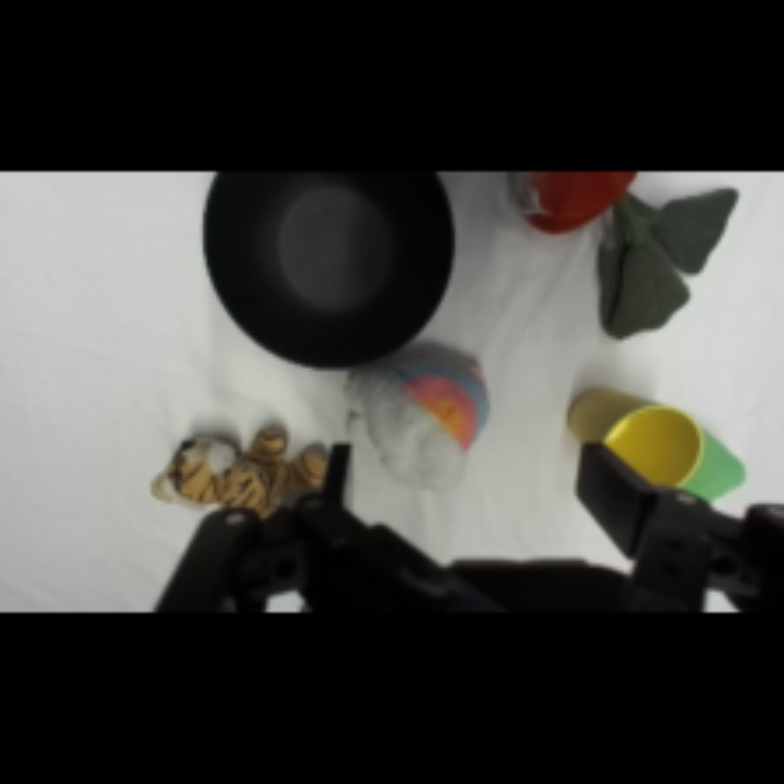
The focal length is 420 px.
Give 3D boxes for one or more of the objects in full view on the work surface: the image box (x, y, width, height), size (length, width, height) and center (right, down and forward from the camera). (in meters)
1. dark green fabric leaf: [654, 189, 84, 87], [0.064, 0.063, 0.034], [0.235, -0.132, 0.339] m
2. dark green fabric leaf: [606, 242, 84, 98], [0.073, 0.063, 0.041], [0.209, -0.083, 0.350] m
3. dark green fabric leaf: [598, 220, 28, 112], [0.083, 0.013, 0.033], [0.182, -0.094, 0.351] m

